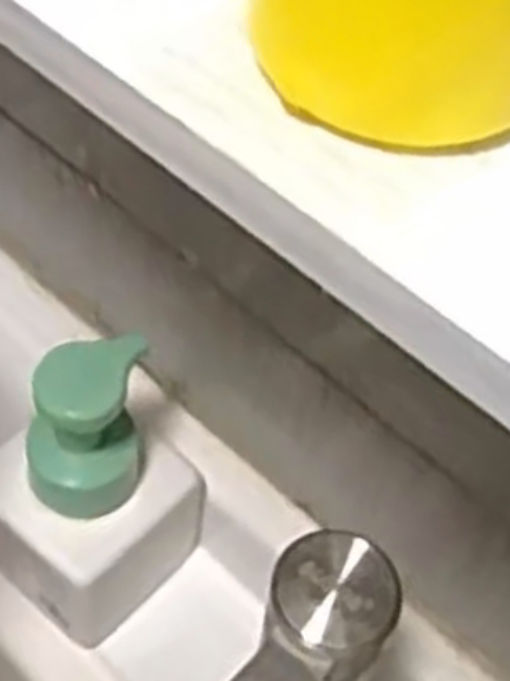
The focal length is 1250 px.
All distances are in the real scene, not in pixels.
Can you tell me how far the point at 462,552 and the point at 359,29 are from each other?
31.0cm

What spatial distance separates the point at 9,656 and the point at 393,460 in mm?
216

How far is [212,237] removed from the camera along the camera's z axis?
49.0 centimetres

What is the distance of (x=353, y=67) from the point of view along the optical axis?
240 millimetres

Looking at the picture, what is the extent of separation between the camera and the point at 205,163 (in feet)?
0.862

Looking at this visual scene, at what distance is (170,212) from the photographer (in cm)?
50.3

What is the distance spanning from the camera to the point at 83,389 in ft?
1.525

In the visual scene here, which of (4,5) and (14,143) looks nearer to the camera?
(4,5)

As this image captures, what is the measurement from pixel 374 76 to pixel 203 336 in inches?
12.81

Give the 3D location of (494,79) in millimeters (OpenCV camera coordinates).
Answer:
(46, -51, 246)

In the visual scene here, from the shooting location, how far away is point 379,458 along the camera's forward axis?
50.8cm

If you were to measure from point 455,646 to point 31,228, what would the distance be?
0.896 feet

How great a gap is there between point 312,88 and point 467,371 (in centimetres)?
6.3

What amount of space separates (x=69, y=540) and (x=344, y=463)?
0.392ft

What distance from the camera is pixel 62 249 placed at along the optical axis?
58.8cm

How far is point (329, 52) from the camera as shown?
0.241 meters

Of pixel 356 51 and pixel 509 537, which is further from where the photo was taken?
pixel 509 537

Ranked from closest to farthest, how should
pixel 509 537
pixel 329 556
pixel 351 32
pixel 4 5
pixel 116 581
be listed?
pixel 351 32, pixel 4 5, pixel 329 556, pixel 509 537, pixel 116 581

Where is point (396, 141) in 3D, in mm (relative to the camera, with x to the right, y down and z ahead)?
(29, -41, 258)

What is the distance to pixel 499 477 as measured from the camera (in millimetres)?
463

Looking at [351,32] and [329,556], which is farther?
[329,556]

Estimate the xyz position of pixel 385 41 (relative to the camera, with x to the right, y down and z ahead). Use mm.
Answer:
(24, -56, 234)

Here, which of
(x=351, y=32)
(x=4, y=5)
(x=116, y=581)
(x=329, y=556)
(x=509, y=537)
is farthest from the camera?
(x=116, y=581)
